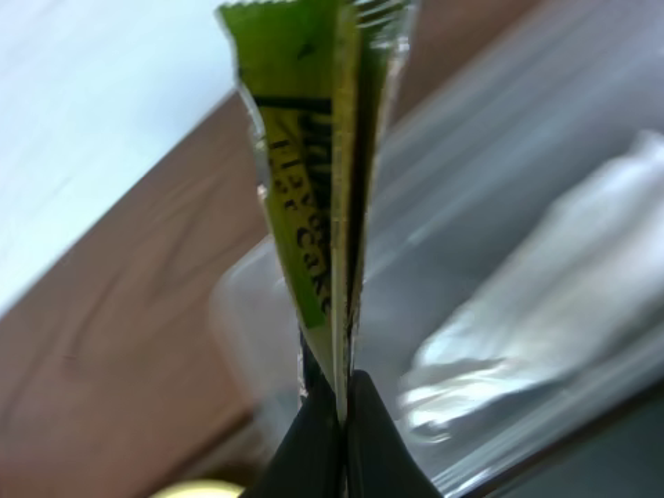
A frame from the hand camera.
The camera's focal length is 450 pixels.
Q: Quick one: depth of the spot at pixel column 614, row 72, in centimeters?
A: 26.7 cm
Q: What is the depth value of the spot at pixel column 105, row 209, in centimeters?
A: 41.6 cm
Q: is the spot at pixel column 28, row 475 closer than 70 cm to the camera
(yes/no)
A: yes
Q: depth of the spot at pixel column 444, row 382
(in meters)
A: 0.243 m
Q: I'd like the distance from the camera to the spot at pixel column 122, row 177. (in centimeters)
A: 40.2 cm
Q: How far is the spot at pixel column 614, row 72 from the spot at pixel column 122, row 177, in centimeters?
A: 38.6 cm
